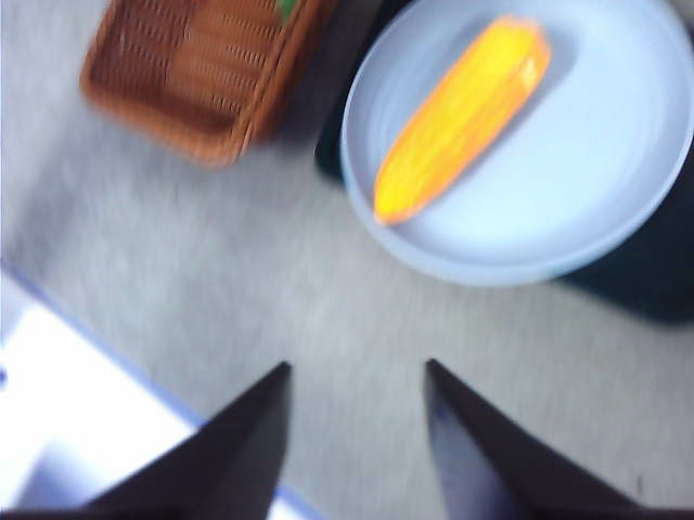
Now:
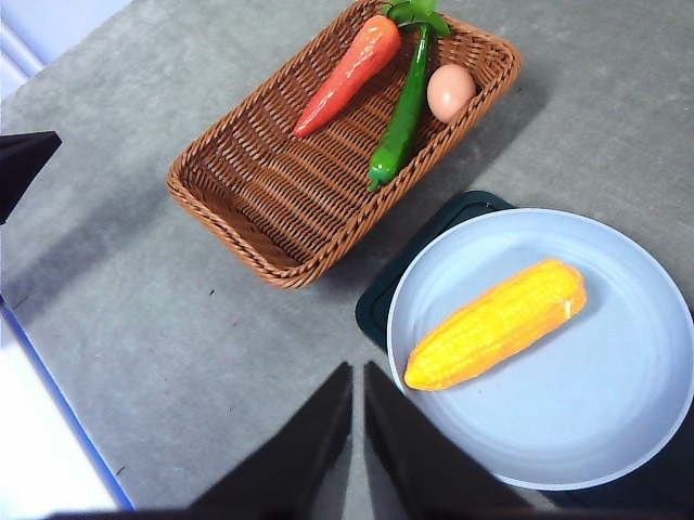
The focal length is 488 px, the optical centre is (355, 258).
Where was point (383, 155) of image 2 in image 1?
out of view
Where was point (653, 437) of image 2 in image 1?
[653, 186]
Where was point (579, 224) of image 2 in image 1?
out of view
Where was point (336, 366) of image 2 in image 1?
[314, 224]
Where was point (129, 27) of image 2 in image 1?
out of view
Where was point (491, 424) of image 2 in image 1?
[478, 230]
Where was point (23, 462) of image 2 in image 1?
[73, 395]
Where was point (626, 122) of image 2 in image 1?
out of view
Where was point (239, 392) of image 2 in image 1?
[231, 278]
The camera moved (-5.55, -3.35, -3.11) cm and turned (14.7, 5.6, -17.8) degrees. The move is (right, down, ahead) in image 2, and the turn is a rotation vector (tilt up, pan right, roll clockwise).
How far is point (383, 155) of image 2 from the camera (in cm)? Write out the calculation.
In image 1: out of view, so can't triangulate
Depth ≈ 41.1 cm
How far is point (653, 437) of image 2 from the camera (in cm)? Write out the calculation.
In image 1: (653, 186)
Lens distortion: small
Corrected for the turn = (653, 186) rotated by (-14.7, -5.6, 17.8) degrees = (585, 395)
Disparity in x = 585 - 653 = -68 px
Pixels from centre = 585 - 355 = 230 px
Depth = (focal length · move right - pixels from centre · move ahead) / disparity = (488 · (-5.55) - 230 · (-3.11)) / (-68) = (-2708.4 - (-715.3)) / (-68) = -1993.1 / (-68) = 29.3 cm
